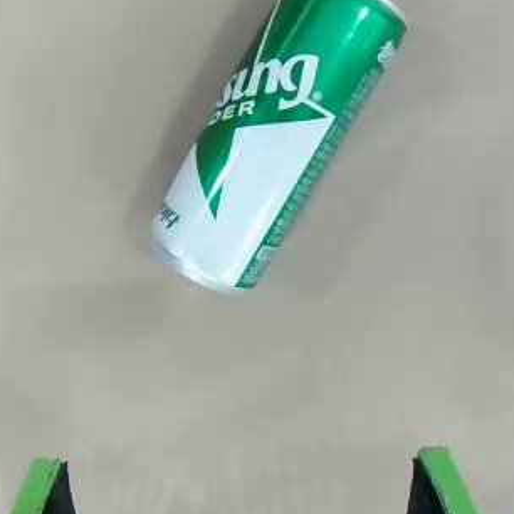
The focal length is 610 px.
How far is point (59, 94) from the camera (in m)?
0.257
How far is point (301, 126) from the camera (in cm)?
21.6
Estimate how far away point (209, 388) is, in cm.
31.2
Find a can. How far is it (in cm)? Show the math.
Pixel: (283, 115)
Endpoints: (220, 97), (328, 161)
Span in pixels = sqrt((328 - 220)^2 + (161 - 97)^2) = 126 px
Actual span ≈ 4.8 cm
Distance from the camera = focal length * actual span / span in pixels = 610 * 4.8 / 126 = 23.2 cm
